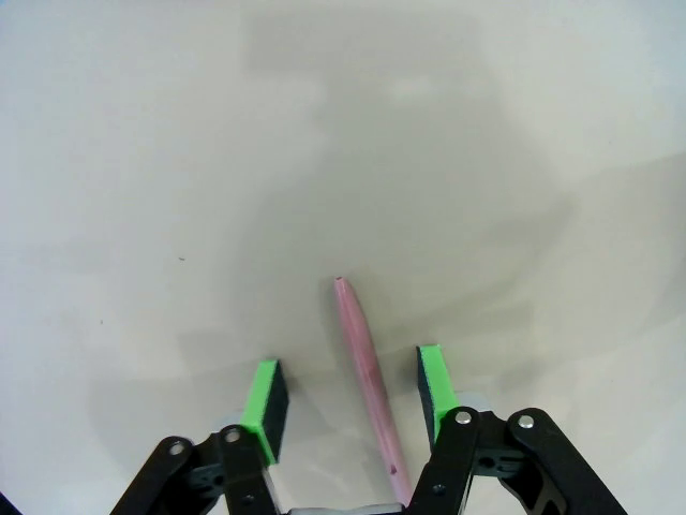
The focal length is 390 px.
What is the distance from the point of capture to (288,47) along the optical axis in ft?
0.376

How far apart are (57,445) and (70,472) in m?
0.031

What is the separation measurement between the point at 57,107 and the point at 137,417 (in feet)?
0.519

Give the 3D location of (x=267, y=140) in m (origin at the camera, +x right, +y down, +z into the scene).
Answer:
(-0.026, -0.043, 0.126)

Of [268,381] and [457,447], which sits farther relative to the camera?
[268,381]

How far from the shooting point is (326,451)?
0.577 ft

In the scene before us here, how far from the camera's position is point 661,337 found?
0.147m

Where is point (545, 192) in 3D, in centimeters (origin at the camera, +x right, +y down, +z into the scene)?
(7.3, -2.7, 12.8)

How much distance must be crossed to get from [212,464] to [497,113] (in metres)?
0.143

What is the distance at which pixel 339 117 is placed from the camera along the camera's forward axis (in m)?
0.123

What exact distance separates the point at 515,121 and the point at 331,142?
0.210 ft

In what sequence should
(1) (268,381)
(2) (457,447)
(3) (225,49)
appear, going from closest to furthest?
(2) (457,447), (3) (225,49), (1) (268,381)

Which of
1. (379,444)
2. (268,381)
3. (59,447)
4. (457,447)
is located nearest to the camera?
(457,447)

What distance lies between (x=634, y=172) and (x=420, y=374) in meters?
0.119

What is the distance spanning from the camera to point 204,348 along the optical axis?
0.158 metres

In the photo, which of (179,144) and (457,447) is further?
(179,144)

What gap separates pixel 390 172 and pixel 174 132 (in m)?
0.079

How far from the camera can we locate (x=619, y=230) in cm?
13.0

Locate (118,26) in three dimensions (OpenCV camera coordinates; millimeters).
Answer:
(-87, -92, 111)

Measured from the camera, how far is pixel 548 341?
0.149 meters

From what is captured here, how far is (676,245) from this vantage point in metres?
0.130

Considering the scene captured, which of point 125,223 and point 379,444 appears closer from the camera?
point 125,223

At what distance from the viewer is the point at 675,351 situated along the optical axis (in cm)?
15.0
